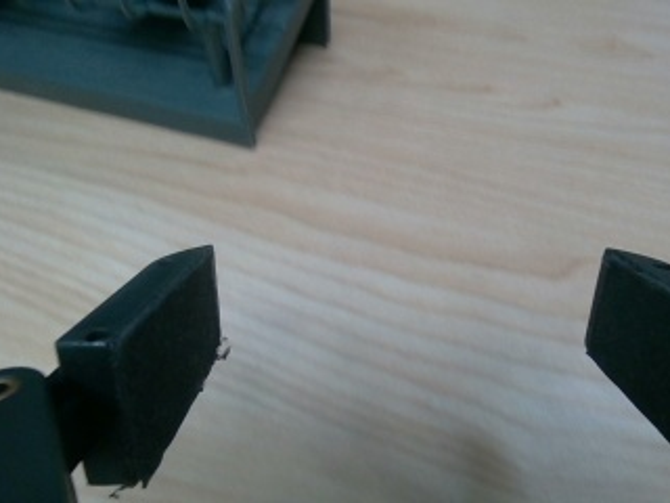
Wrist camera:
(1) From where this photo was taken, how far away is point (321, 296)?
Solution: 0.150 m
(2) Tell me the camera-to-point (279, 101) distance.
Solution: 0.219 m
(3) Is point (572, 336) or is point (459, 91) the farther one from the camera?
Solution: Point (459, 91)
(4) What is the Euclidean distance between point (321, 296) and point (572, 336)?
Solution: 0.080 m
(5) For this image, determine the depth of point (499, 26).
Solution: 0.261 m
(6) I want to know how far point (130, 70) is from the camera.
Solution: 0.208 m
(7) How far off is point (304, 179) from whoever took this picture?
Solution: 0.185 m
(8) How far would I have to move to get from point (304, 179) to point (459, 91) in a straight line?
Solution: 0.096 m
